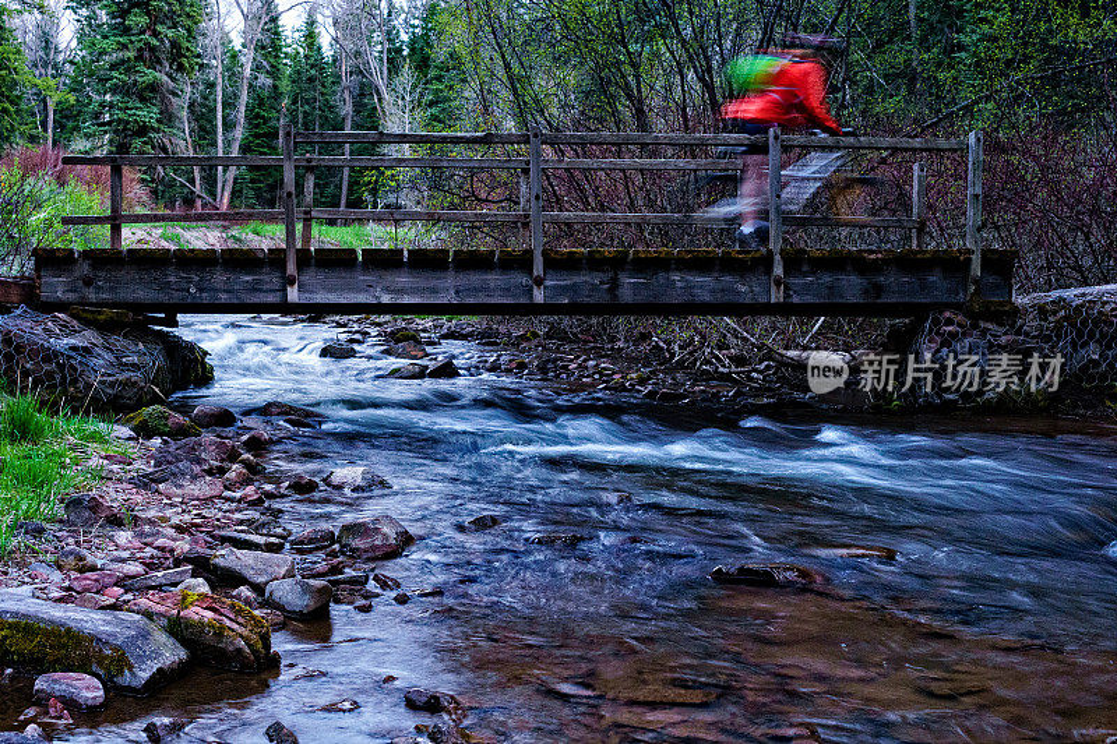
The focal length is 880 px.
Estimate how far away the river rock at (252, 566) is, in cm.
409.4
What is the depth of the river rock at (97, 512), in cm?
467.6
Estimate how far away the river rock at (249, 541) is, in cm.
461.3
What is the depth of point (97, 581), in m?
3.789
